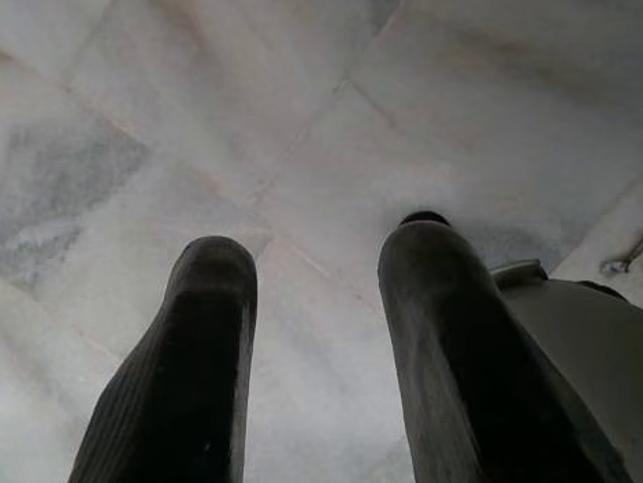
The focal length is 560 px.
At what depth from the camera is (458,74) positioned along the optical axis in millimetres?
619

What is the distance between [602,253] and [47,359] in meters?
0.683

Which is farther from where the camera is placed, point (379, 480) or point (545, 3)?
point (379, 480)

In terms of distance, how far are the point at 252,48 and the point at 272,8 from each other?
51 millimetres

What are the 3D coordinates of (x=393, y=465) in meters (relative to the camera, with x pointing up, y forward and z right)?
(-0.270, 0.678, 0.085)

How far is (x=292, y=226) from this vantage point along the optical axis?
0.652 meters

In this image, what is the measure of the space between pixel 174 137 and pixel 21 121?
20.0cm

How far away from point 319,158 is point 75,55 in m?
0.320

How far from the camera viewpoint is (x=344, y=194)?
64.4cm

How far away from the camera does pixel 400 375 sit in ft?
0.302

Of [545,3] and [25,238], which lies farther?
[25,238]

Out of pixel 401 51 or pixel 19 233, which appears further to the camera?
pixel 19 233

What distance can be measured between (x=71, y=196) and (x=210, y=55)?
0.244m

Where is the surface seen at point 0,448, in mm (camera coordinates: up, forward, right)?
(-280, 721, -435)

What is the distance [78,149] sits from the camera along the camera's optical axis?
66.0 cm

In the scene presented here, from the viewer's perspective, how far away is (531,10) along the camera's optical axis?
620 mm

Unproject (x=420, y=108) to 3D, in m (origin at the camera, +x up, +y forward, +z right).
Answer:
(0.148, 0.626, 0.109)

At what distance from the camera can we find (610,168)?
622mm

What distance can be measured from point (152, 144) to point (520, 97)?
0.422 m

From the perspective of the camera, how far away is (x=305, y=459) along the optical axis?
0.684 m

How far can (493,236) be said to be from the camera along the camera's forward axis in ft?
2.093
